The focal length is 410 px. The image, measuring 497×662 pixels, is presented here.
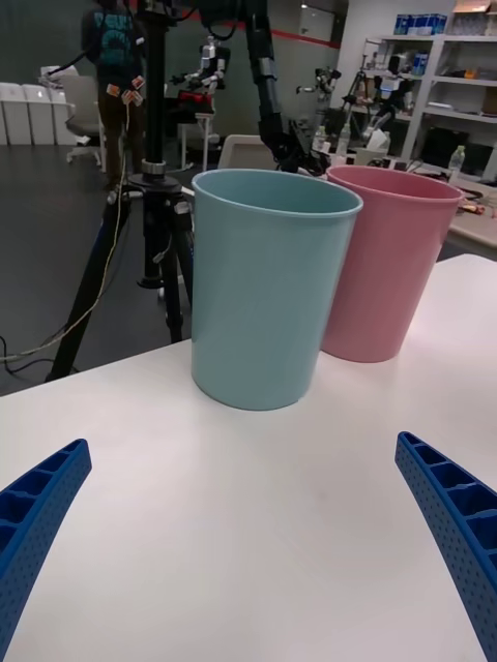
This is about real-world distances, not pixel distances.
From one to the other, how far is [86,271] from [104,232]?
8.6 centimetres

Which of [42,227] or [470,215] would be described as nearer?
[470,215]

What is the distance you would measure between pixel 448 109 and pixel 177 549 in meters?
7.63

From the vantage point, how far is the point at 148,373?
480 millimetres

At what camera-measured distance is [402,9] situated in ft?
20.93

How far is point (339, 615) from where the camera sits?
0.28 meters

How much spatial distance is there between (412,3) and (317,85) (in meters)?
1.75

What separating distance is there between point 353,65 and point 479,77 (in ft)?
7.11

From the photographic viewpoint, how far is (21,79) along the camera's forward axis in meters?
5.50

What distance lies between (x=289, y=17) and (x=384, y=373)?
26.349 ft

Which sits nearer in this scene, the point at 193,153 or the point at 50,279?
the point at 50,279

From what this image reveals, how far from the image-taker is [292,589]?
0.958 feet

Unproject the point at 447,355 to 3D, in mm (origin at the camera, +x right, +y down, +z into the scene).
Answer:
(293, 32, 589)

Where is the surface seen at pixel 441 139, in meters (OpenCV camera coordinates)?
(3.136, -3.125, 6.476)

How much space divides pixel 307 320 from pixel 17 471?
293 millimetres

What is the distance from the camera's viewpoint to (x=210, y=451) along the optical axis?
39.5 centimetres

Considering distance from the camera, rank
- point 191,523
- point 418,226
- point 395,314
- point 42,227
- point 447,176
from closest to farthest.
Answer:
point 191,523, point 418,226, point 395,314, point 447,176, point 42,227

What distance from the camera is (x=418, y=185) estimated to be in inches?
21.24

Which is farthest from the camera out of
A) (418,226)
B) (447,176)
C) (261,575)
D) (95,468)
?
(447,176)

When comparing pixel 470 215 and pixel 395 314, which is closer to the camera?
pixel 395 314

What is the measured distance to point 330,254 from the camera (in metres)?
0.36

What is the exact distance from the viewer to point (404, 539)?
0.34 m

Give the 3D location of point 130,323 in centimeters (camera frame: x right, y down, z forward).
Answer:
(-60.2, -5.2, 211.6)
